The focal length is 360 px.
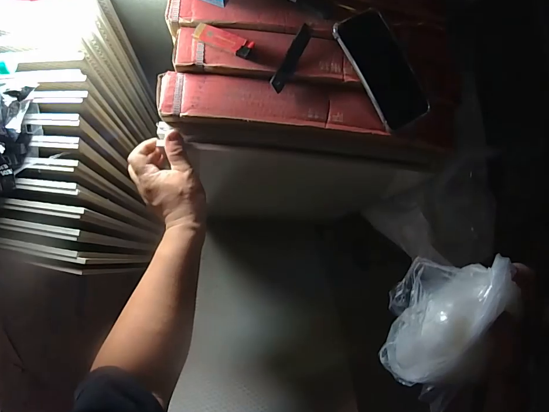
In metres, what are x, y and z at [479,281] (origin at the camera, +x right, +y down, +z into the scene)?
(0.182, 0.065, 0.275)

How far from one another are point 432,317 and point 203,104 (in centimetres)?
34.8

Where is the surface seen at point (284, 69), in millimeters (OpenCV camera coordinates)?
(17, -169, 434)

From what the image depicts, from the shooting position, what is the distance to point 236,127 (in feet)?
1.453

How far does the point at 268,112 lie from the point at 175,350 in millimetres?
303

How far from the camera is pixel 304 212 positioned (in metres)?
0.985

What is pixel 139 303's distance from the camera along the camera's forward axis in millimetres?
373

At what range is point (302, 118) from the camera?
1.454 ft

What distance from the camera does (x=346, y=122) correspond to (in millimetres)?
451

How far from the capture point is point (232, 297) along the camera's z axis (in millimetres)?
933

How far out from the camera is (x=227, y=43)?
419 mm

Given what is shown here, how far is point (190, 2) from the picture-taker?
41.9cm

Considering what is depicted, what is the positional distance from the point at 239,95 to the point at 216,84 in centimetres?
3.3

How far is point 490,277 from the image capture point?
273mm

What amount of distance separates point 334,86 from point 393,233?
43.3 centimetres

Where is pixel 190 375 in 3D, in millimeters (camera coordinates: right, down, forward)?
(-157, 353, 677)
